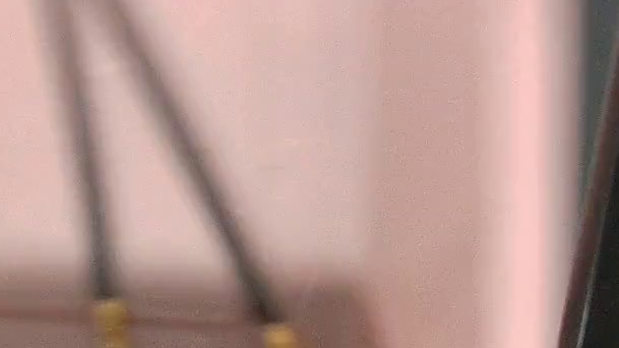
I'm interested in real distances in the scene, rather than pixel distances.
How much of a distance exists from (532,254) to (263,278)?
0.352 ft

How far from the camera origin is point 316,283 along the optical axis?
30.1cm

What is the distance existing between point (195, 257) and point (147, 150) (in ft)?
0.13

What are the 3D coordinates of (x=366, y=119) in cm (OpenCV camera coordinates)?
(1.8, -1.7, 30.0)

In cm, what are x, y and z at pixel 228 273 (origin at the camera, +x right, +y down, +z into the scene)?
(-2.7, 3.3, 29.9)

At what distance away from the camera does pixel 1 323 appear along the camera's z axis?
292mm

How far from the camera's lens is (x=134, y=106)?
0.974ft

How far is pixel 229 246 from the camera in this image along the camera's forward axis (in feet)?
0.98

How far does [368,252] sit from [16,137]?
12.0cm

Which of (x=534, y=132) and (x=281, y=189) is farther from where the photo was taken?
(x=281, y=189)

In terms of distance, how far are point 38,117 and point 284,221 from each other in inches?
3.42

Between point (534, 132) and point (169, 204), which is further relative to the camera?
point (169, 204)

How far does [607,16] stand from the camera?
310mm

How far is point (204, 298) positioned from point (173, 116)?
6.1 centimetres

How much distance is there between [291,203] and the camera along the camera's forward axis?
30.1cm

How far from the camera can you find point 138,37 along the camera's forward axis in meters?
0.30

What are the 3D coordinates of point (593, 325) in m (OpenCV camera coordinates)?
(0.033, 0.018, 0.109)

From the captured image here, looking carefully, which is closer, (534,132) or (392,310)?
(534,132)

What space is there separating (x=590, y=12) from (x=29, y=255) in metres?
0.20

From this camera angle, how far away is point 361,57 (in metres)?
0.30

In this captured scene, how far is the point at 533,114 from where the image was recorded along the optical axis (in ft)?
0.71
